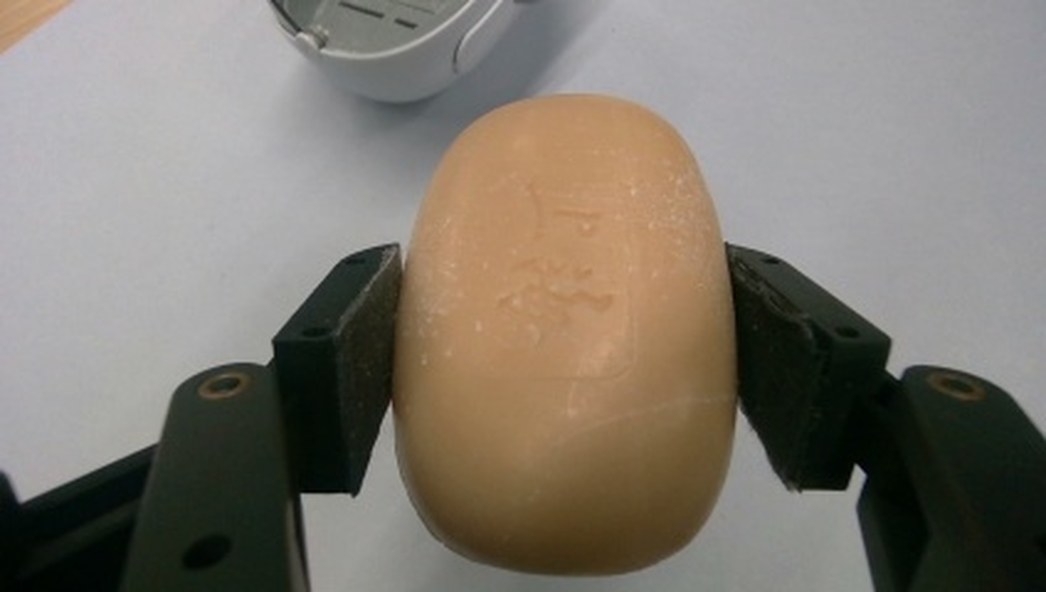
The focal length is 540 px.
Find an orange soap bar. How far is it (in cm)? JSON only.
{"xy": [563, 398], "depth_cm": 7.5}
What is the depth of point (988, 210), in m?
0.21
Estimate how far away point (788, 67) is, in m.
0.23
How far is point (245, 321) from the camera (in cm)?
20.1
